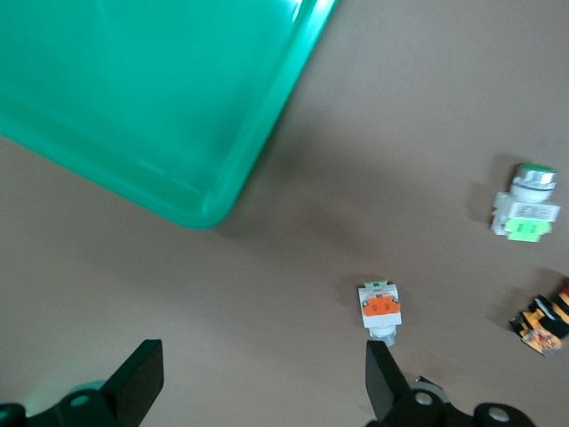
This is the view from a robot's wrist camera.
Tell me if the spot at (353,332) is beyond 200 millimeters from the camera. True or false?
true

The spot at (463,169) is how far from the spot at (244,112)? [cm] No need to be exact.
20

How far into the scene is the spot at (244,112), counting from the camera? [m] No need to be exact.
0.30

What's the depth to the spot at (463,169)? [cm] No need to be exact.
30

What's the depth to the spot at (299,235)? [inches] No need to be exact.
13

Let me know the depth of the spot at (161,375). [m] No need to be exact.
0.15

